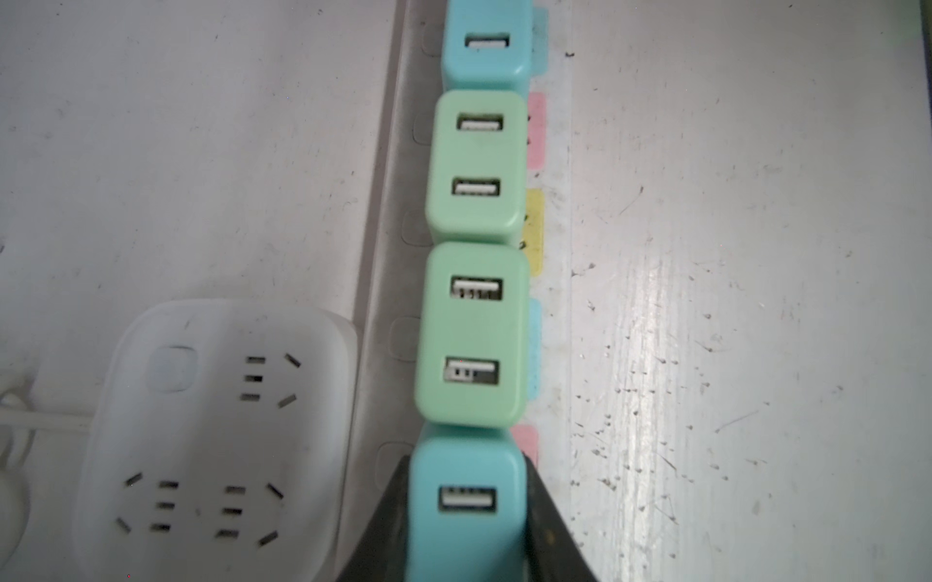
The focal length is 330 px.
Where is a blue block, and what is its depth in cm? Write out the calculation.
Position in the image: (464, 526)
Opposite edges: (408, 502), (526, 506)
Span in the image = √((526 - 408)² + (506 - 502)²) = 118 px
Physical span ≈ 2.5 cm
Depth = focal length × physical span / span in the image = 330 × 2.5 / 118 = 7.0 cm
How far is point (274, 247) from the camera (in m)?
0.165
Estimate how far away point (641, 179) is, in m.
0.161
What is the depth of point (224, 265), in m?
0.165
